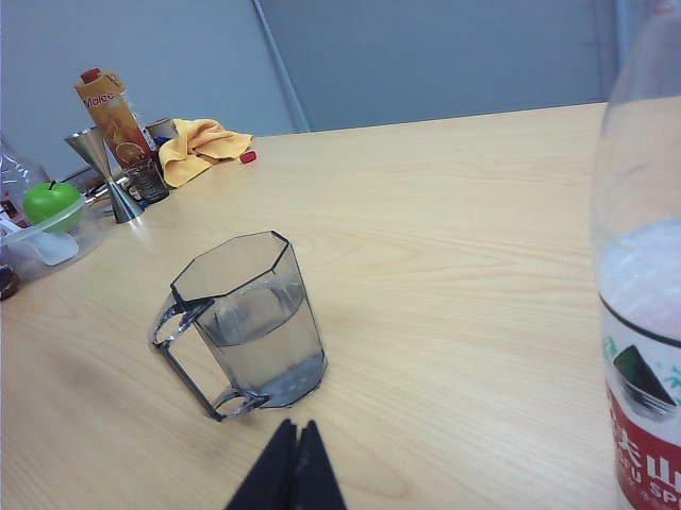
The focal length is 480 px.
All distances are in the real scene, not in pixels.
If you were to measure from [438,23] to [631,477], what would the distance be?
1984 millimetres

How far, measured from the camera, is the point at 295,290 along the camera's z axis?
30.4cm

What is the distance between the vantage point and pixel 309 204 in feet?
2.126

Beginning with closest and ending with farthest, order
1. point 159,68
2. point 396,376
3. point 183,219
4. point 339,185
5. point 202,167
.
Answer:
point 396,376, point 339,185, point 183,219, point 202,167, point 159,68

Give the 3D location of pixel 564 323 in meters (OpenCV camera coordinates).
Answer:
(0.142, 0.046, 0.318)

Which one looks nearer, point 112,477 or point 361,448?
point 361,448

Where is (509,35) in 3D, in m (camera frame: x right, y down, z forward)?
(0.586, -0.788, 1.756)

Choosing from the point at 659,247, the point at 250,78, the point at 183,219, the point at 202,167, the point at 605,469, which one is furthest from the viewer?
the point at 250,78

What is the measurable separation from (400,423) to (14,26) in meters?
1.977

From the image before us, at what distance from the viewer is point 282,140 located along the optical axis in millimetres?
1014

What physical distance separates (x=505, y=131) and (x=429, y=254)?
295 mm

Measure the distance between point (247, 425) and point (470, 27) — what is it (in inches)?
72.88

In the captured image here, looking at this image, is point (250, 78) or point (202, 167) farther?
point (250, 78)

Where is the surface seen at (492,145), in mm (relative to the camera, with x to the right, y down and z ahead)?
(185, -138, 618)

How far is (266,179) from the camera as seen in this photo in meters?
0.815

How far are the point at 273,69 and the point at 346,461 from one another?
253.0cm

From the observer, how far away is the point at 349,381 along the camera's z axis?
0.335m

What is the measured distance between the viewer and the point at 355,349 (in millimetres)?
363

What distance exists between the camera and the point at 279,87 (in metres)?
2.572

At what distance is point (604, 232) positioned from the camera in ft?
0.452

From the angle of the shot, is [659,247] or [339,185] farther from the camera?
[339,185]

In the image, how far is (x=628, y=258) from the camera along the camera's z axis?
132mm

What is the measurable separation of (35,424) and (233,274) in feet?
0.775
